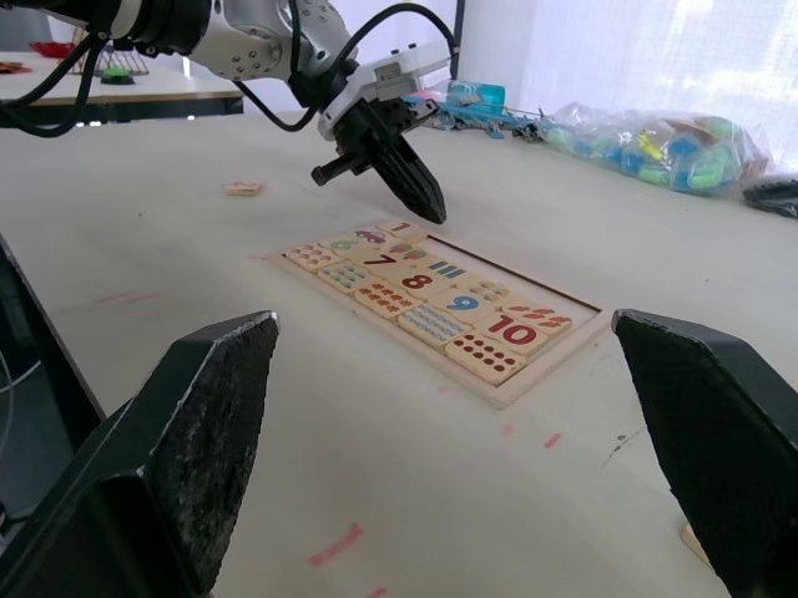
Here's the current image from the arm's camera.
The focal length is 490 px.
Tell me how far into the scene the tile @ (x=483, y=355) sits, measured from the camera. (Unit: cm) 25.3 centimetres
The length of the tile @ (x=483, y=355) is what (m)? 0.036 metres
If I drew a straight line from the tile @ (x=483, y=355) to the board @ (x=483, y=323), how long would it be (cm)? 3.1 centimetres
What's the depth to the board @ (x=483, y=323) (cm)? 28.0 centimetres
